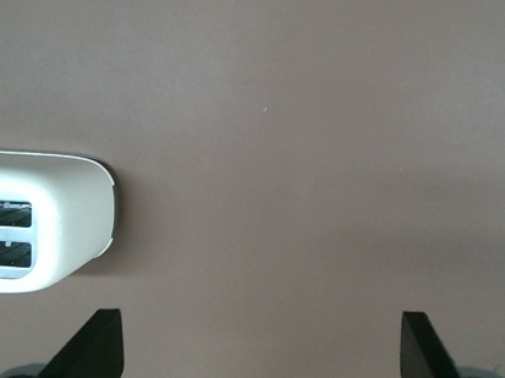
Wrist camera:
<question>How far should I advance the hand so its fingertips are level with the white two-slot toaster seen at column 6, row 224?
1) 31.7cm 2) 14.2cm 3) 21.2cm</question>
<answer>1)</answer>
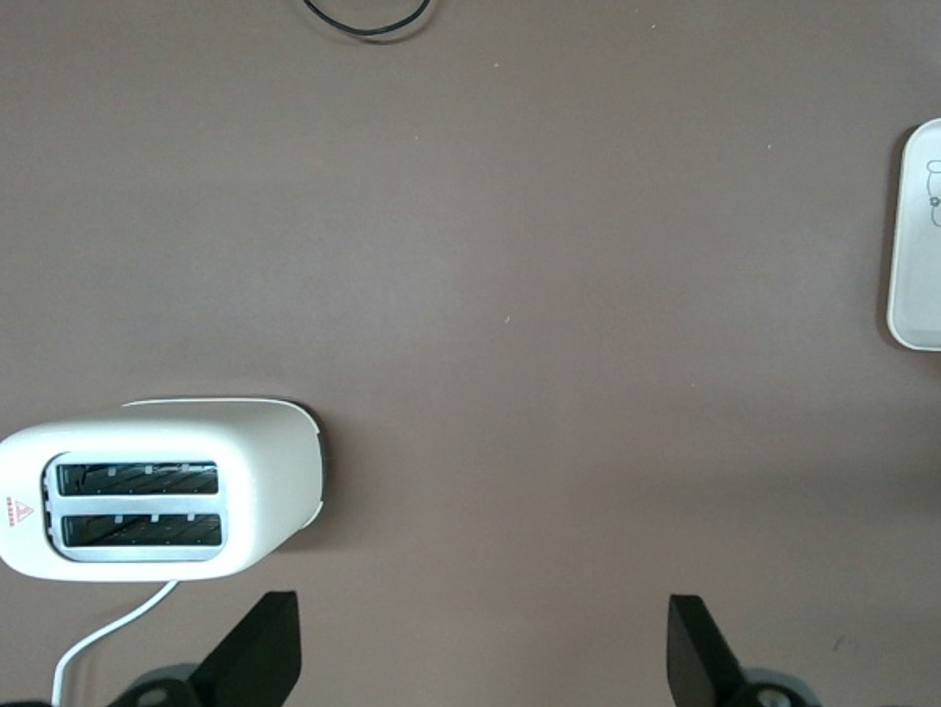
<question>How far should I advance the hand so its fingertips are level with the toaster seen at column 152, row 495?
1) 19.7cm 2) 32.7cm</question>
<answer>2)</answer>
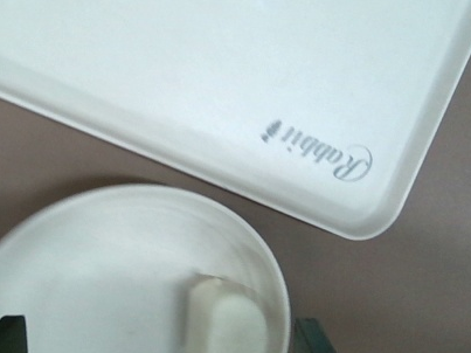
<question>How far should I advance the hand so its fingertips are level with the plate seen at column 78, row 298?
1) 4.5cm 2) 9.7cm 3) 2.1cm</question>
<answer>2)</answer>
